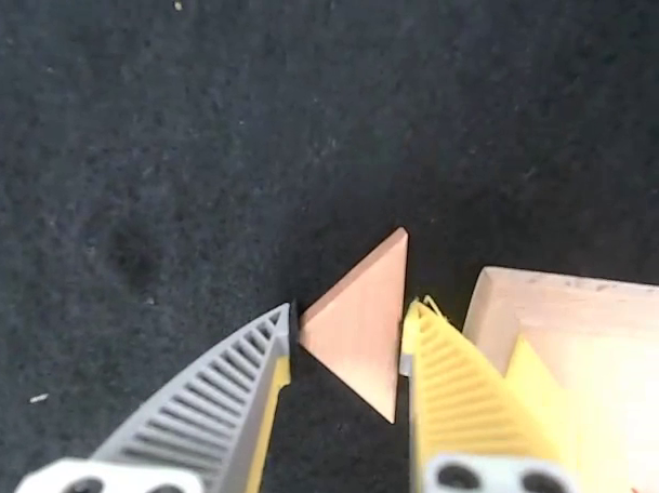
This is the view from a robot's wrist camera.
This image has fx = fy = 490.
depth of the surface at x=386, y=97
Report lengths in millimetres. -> 92 millimetres.
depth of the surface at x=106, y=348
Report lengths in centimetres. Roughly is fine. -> 11 centimetres.
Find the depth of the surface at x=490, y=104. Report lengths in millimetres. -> 93 millimetres.
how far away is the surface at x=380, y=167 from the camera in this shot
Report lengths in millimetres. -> 97 millimetres.
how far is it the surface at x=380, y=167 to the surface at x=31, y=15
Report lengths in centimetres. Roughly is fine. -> 7 centimetres.
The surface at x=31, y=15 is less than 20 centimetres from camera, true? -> Yes.
